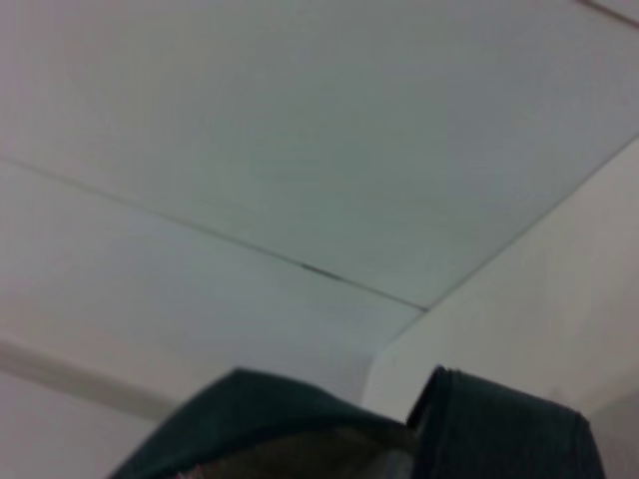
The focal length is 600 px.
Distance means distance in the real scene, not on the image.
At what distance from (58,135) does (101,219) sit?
0.406 ft

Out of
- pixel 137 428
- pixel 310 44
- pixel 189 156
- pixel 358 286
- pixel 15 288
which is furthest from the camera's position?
pixel 137 428

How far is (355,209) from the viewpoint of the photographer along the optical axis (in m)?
0.527

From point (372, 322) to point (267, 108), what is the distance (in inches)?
13.02

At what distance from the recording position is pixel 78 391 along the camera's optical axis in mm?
1184

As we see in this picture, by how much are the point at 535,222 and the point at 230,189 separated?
0.261 meters

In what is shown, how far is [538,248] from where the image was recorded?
1.602ft

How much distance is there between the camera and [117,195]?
580mm

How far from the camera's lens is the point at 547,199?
0.469m

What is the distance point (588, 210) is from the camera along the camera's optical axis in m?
0.435

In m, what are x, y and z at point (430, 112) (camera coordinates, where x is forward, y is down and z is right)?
(0.416, -0.089, 0.072)

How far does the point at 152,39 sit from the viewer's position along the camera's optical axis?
413 mm

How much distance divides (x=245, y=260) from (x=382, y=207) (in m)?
0.181

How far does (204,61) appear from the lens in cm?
42.1

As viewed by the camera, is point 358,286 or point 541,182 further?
point 358,286

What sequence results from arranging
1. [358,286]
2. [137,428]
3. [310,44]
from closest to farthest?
[310,44], [358,286], [137,428]

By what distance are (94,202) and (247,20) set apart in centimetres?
29.6

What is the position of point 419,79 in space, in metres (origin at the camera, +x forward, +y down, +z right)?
(0.396, -0.106, 0.061)

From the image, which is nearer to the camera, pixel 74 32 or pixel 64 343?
pixel 74 32

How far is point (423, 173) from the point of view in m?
0.470

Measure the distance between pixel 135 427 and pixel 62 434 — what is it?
0.443 feet

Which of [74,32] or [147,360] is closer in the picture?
[74,32]

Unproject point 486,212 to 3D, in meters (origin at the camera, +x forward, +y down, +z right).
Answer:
(0.496, -0.024, 0.131)
